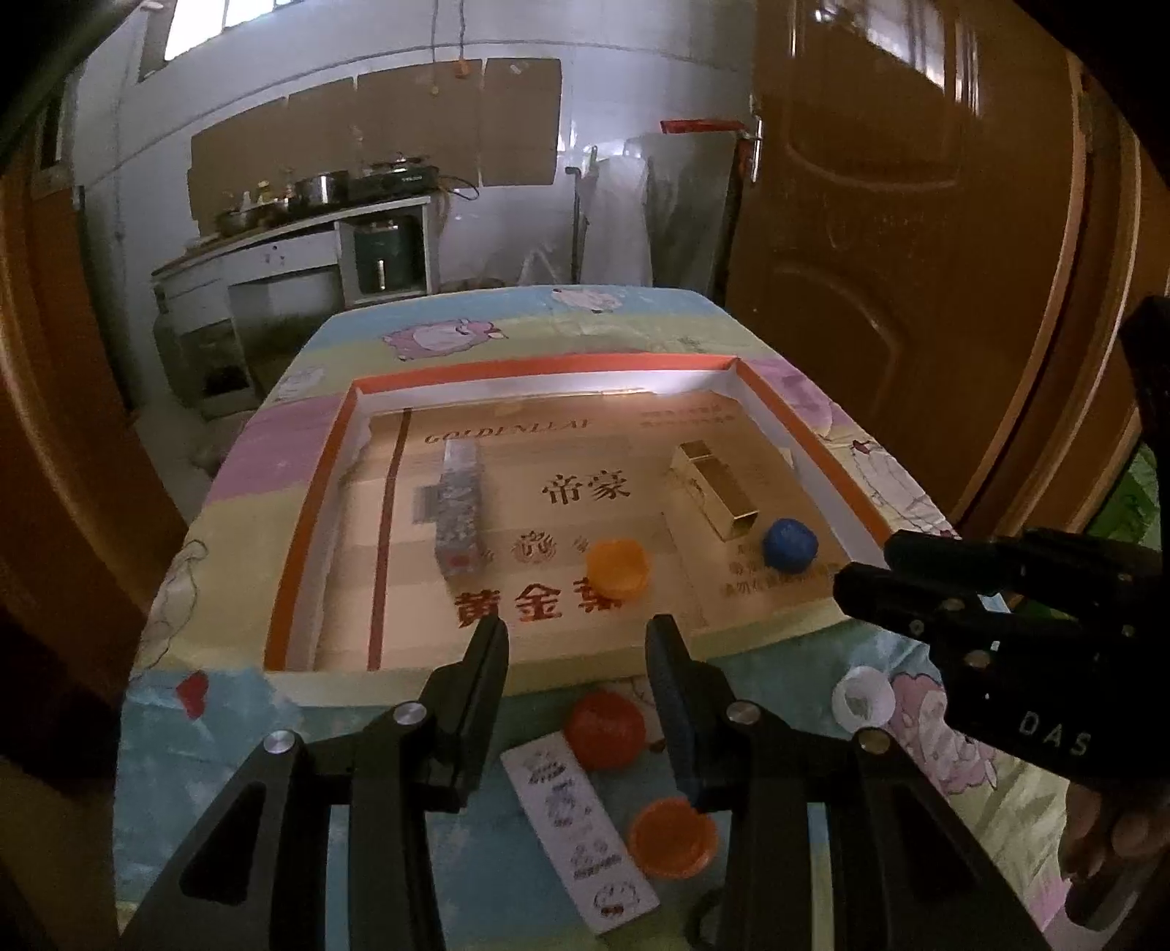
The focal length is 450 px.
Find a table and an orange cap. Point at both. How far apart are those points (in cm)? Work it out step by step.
Table: at (242, 469), depth ≈ 25.8 cm
Orange cap: at (619, 568), depth ≈ 20.2 cm
Difference across the image ≈ 26.9 cm
Depth difference = 25.8 - 20.2 = 5.6 cm
Total distance = √(difference across the image² + depth difference²) = √(26.9² + 5.6²) = 27.5 cm
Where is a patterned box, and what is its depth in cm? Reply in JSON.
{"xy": [461, 509], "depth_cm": 21.0}
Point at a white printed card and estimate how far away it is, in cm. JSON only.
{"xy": [578, 831], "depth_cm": 12.2}
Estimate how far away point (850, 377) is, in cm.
64.8
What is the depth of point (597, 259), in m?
1.306
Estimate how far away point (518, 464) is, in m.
0.265
